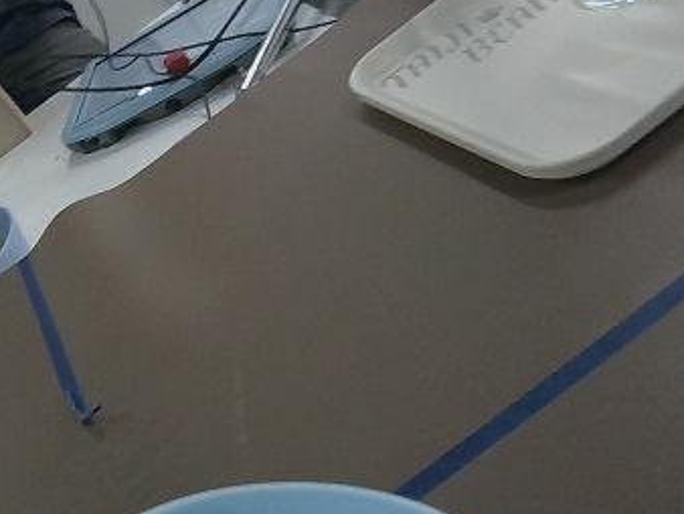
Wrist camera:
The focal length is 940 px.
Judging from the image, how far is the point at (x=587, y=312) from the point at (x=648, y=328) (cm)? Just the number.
2.5
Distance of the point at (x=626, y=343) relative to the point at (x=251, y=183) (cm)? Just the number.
28.2
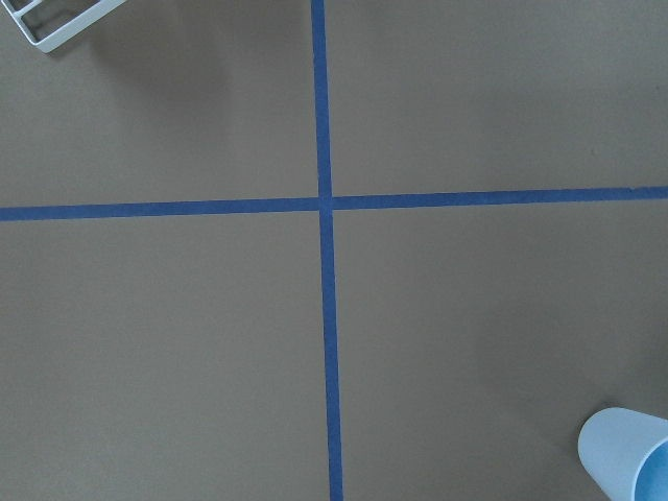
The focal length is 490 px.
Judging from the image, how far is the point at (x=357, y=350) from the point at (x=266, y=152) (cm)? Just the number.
16.4
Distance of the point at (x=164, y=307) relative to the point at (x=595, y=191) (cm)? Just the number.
33.8
